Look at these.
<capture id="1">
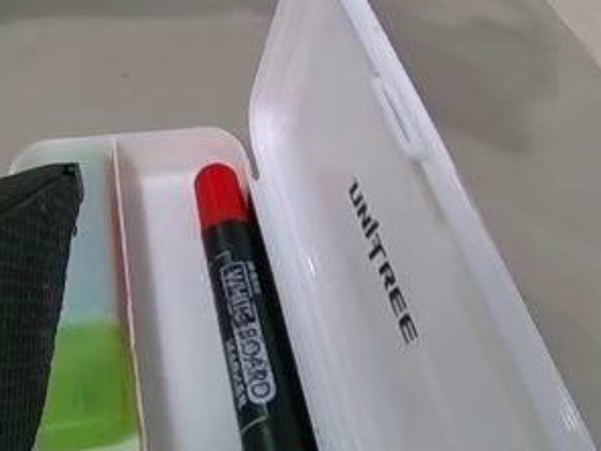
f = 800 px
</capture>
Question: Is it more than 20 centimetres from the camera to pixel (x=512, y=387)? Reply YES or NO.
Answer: NO

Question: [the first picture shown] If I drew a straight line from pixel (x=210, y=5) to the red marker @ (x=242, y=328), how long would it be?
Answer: Approx. 20.2 centimetres

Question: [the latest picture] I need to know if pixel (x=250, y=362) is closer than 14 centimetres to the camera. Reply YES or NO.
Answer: NO

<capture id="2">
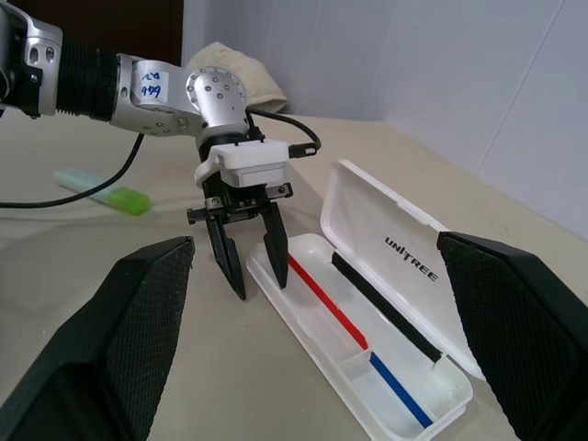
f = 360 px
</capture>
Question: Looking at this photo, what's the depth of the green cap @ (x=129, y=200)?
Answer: Approx. 37.4 centimetres

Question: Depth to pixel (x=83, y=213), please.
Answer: Approx. 35.6 centimetres

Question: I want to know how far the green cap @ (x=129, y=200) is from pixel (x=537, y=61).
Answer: Approx. 65.1 centimetres

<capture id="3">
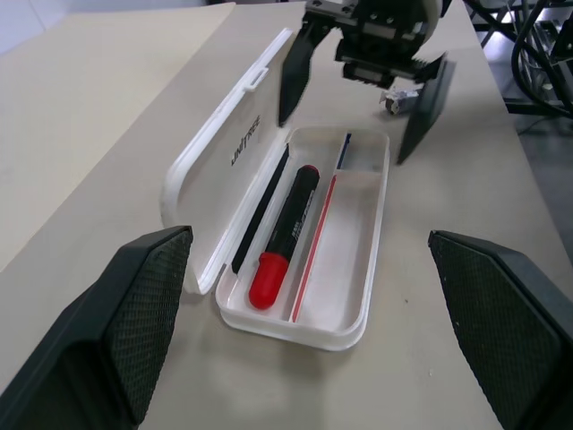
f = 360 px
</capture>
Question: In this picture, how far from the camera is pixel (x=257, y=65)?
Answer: Approx. 20.0 centimetres

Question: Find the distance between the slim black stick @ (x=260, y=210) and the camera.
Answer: Approx. 25.1 centimetres

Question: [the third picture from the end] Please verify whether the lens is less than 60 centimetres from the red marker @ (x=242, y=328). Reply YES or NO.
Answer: YES

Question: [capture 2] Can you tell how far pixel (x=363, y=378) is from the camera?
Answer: Approx. 25.8 centimetres

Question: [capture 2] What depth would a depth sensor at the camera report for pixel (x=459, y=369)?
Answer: Approx. 26.1 centimetres

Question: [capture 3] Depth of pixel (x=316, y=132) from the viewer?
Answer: Approx. 30.9 centimetres

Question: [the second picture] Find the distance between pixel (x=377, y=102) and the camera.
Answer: Approx. 85.0 centimetres

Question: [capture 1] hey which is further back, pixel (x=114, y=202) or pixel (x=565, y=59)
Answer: Pixel (x=565, y=59)

